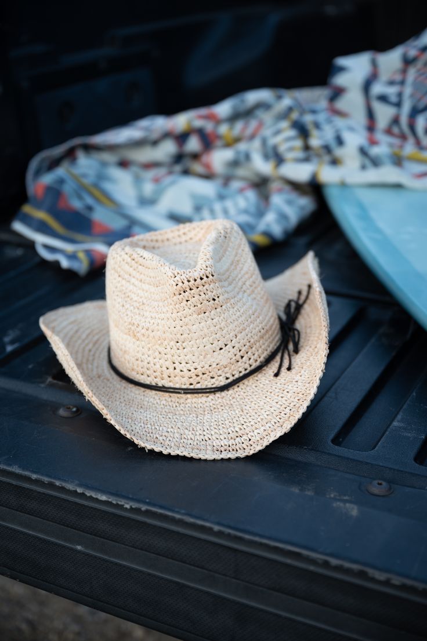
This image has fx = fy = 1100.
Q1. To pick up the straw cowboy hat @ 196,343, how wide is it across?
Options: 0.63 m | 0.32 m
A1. 0.32 m

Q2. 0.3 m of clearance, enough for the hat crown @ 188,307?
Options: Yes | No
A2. Yes

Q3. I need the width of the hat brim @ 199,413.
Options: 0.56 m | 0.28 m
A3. 0.28 m

